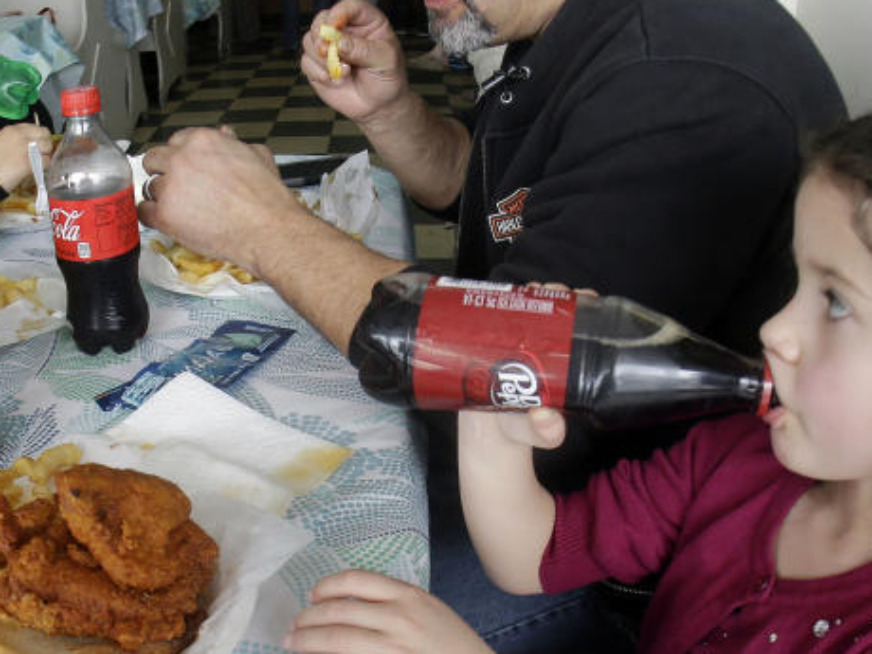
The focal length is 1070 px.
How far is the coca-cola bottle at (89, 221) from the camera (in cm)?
134.2
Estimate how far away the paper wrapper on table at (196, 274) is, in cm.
175.5
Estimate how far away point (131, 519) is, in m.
0.840
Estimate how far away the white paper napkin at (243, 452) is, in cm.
112.6
